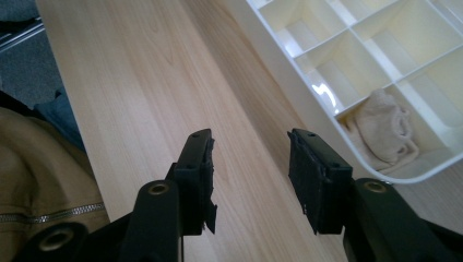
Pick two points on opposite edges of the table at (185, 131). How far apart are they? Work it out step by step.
True size ≈ 21.2 cm
Opposite edges: (92, 164), (284, 98)
Size in pixels = √((284 − 92)² + (164 − 98)²) = 203 px
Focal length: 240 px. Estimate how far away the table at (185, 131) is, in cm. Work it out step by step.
Distance = focal length × true size / size in pixels = 240 × 21.2 / 203 = 25.1 cm
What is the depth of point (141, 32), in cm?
28.1
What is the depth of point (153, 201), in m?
0.064
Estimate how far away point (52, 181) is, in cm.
26.2
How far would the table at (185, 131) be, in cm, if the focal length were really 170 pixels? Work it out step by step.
Distance = focal length × true size / size in pixels = 170 × 21.2 / 203 = 17.8 cm
